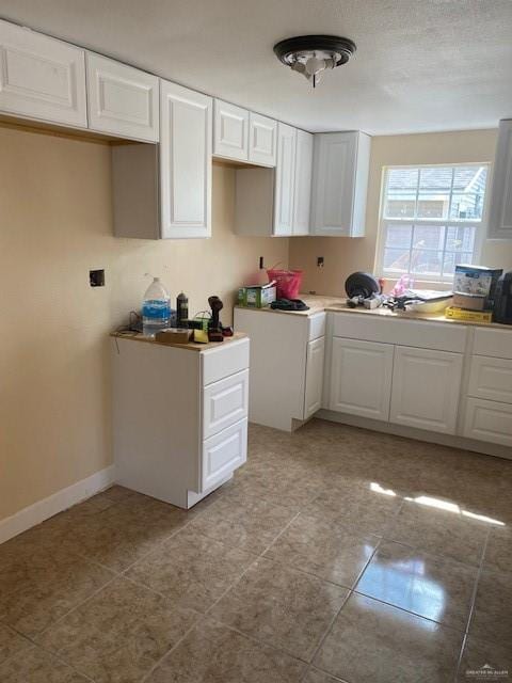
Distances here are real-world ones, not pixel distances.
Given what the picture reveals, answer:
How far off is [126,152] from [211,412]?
1.45m

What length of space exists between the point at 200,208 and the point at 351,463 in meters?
1.90

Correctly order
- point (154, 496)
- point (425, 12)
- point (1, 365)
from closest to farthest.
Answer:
point (425, 12), point (1, 365), point (154, 496)

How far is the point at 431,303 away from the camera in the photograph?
3844 millimetres

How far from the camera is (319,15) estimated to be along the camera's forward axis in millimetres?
1854

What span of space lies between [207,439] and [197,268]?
1341mm

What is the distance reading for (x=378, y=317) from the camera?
3.87 meters

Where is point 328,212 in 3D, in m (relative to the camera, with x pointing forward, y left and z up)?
(4.30, -0.59, 1.05)

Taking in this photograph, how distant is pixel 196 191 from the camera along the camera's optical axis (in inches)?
118

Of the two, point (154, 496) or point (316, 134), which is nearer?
point (154, 496)

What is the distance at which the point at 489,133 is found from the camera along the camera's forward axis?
388 cm

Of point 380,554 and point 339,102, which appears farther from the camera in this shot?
point 339,102

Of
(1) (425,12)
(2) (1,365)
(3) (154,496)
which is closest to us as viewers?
(1) (425,12)

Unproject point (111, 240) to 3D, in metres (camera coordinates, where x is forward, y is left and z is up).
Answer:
(2.90, 0.80, 0.55)

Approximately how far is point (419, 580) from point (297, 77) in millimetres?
2444

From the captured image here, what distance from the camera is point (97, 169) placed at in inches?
109

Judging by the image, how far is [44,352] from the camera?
2.61m

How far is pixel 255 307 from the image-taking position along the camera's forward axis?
4.00 m

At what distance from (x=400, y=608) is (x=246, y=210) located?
280 centimetres

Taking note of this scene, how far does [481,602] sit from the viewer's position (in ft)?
7.28

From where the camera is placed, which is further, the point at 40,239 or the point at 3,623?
the point at 40,239

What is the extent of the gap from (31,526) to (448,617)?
1.99 metres

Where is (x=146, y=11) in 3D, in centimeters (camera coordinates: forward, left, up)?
(185, 38, 116)
